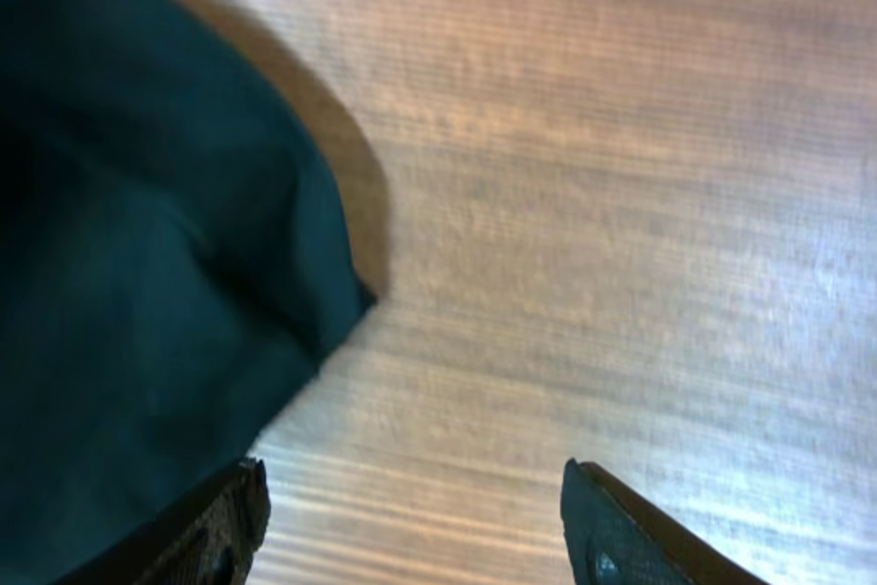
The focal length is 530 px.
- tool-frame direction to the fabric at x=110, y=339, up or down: down
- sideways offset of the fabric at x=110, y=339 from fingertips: left by 0.125 m
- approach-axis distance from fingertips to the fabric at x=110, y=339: 0.116 m
